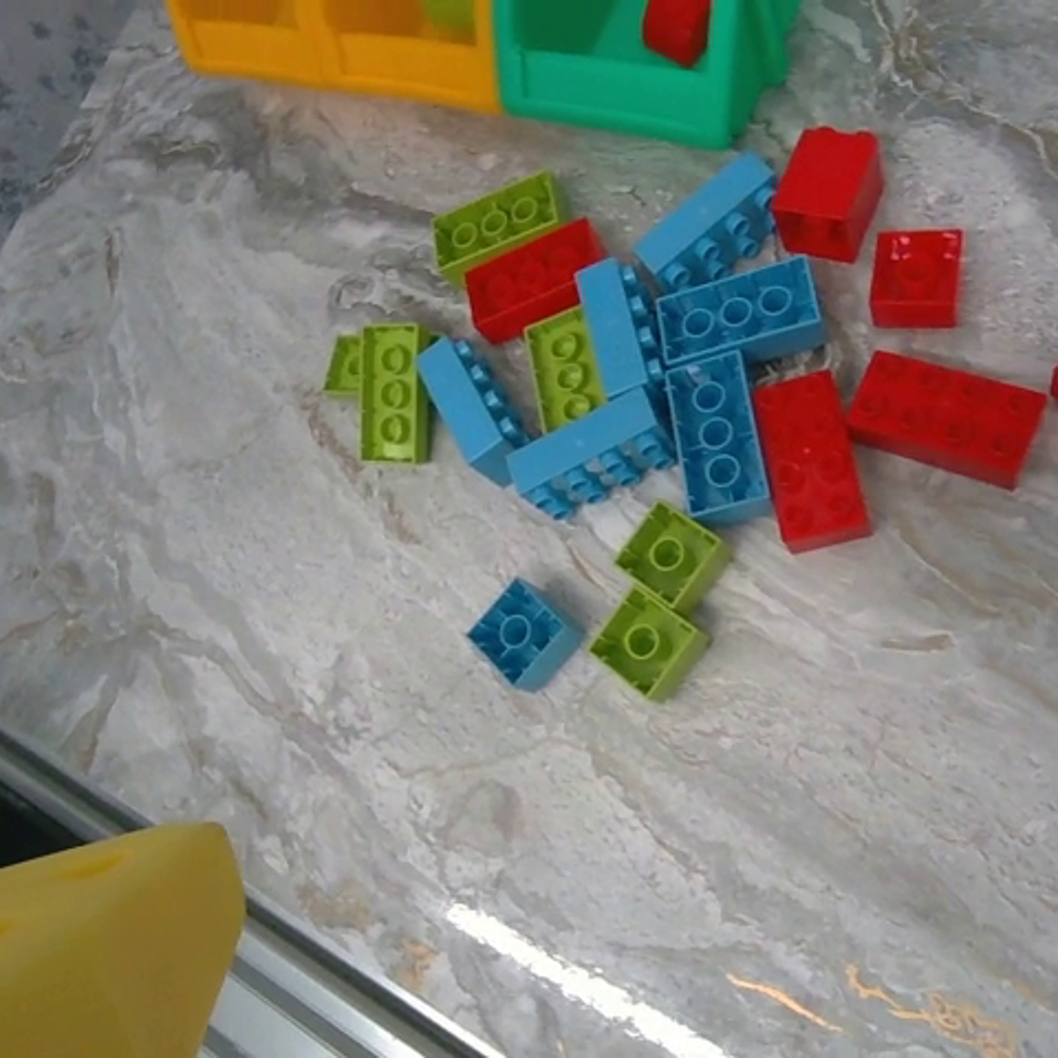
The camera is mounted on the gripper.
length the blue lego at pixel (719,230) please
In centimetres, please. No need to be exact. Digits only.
6

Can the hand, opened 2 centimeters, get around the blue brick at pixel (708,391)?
no

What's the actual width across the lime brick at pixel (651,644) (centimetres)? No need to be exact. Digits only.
4

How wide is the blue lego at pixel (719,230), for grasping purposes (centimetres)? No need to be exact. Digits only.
3

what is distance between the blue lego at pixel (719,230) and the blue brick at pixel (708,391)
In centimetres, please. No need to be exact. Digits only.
7

